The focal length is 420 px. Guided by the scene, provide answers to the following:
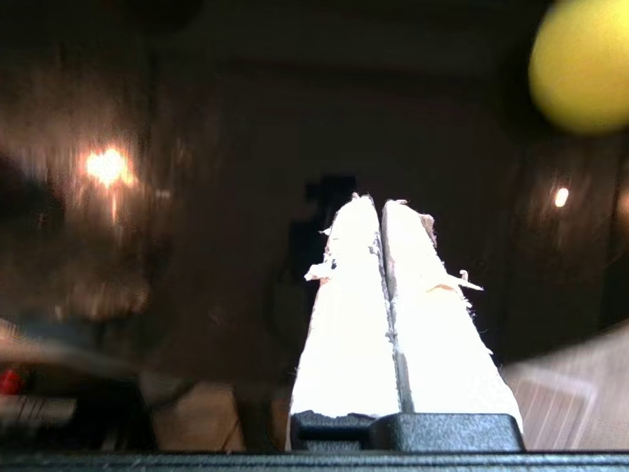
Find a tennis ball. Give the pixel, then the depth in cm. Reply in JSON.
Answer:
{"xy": [609, 62], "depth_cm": 18.8}

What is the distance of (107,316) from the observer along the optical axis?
25.8cm

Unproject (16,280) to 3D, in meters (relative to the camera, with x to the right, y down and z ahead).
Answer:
(-0.176, 0.027, 0.258)

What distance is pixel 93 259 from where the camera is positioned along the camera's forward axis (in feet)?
0.841

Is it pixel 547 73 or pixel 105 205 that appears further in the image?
pixel 105 205

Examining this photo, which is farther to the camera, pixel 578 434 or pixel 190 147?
pixel 578 434

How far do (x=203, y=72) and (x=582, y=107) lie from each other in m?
0.209

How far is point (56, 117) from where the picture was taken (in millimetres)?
254

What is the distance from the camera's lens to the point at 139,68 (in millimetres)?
252

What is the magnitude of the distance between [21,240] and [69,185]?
0.140ft

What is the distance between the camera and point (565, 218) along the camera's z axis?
0.819ft

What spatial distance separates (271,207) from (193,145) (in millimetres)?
58

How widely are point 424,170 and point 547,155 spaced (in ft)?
0.254

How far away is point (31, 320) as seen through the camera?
0.259m

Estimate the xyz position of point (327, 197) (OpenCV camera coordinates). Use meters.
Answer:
(0.008, -0.023, 0.252)

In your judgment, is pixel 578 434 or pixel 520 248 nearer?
pixel 520 248

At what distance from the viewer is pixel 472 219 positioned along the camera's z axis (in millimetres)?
251

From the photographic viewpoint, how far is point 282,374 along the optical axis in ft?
0.837
